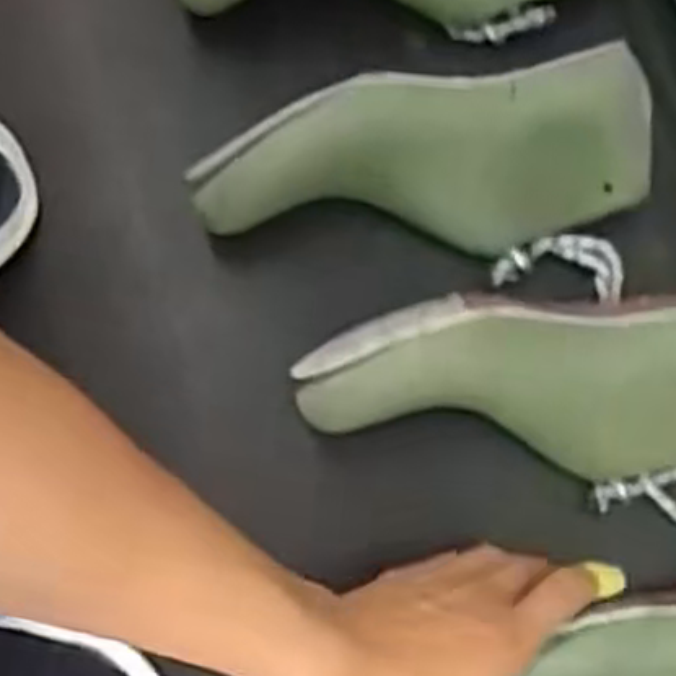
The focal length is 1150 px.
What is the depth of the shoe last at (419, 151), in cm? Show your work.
Endpoints: (191, 198), (652, 139)
Actual size ≈ 24.4 cm
Size in the image = sqrt((652 - 191)^2 + (198 - 139)^2) = 465 px
Depth = focal length * actual size / size in the image = 1150 * 24.4 / 465 = 60.3 cm
